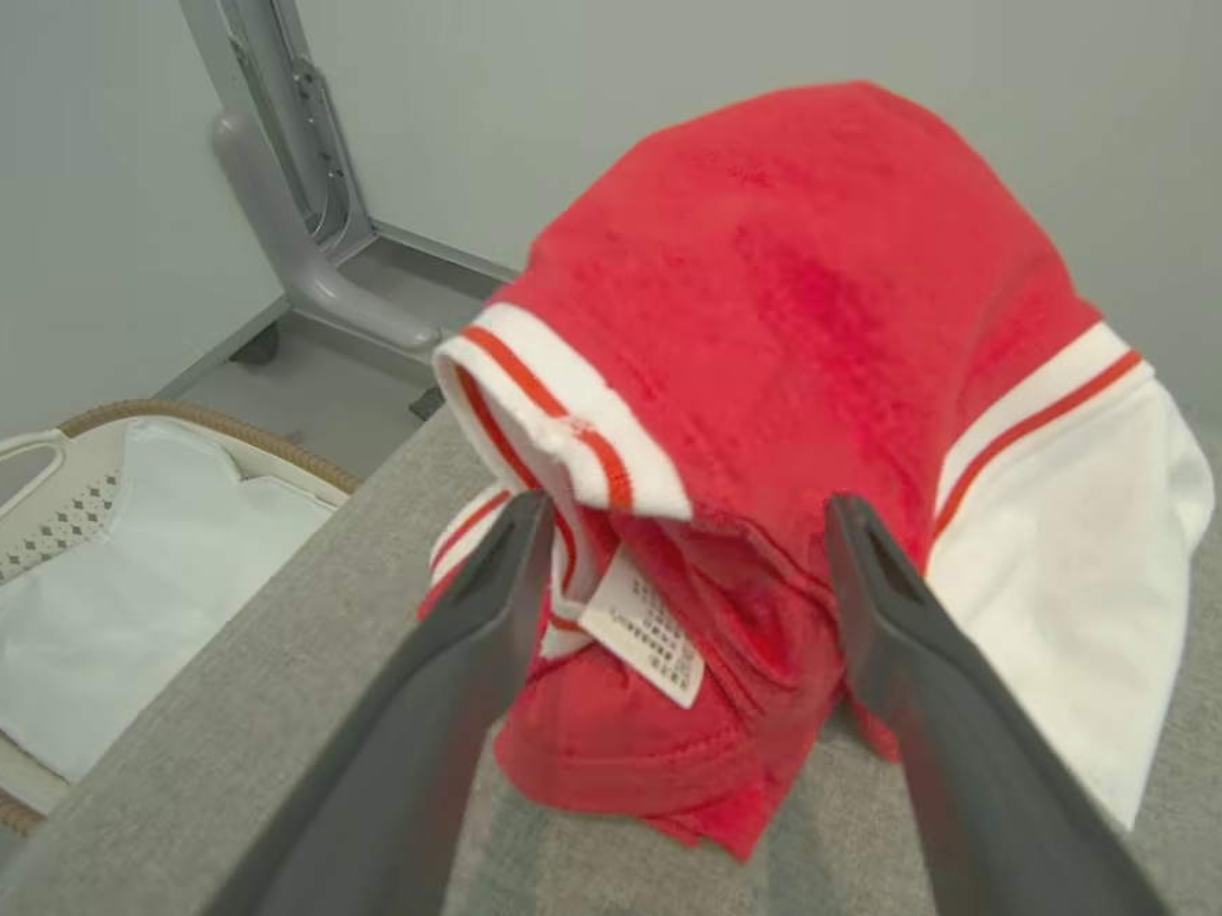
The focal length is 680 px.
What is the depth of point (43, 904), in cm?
13.7
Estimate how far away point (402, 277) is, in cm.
72.0
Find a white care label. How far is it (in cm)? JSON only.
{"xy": [629, 621], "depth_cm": 12.4}
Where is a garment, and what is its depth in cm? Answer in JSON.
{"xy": [789, 330], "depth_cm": 11.8}
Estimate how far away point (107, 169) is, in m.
0.448
